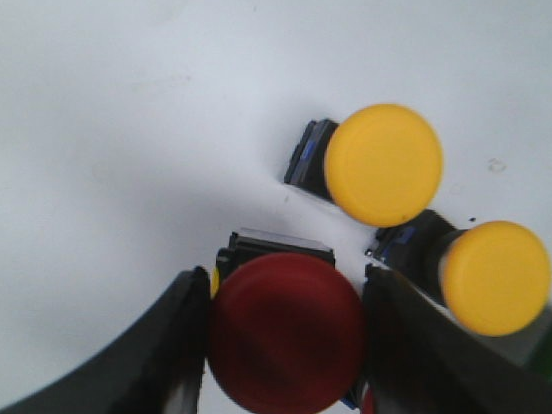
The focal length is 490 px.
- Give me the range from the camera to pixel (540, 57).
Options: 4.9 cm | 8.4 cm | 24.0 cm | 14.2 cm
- 24.0 cm
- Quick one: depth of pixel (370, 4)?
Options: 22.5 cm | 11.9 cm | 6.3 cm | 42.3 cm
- 22.5 cm
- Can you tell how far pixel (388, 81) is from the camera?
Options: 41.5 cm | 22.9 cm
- 22.9 cm
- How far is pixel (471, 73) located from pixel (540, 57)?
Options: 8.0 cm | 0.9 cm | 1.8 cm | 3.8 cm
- 3.8 cm
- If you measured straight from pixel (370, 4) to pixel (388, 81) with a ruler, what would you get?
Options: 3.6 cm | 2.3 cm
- 3.6 cm
